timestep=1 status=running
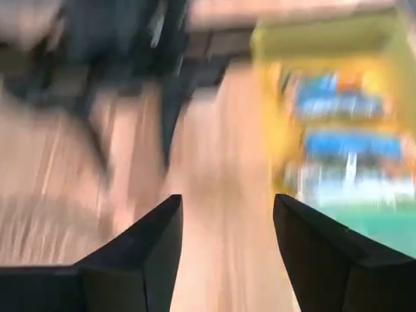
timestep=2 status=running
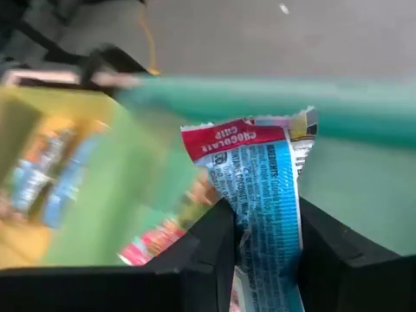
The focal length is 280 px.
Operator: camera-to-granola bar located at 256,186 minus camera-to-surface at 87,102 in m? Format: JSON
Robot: {"result_m": -0.211}
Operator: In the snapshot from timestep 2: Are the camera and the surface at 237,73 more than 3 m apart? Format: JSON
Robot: {"result": false}
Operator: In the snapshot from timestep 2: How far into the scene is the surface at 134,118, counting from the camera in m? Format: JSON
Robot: {"result_m": 0.271}
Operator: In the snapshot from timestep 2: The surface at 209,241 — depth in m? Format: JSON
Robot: {"result_m": 0.067}
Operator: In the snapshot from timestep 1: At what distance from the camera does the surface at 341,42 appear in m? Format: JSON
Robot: {"result_m": 0.403}
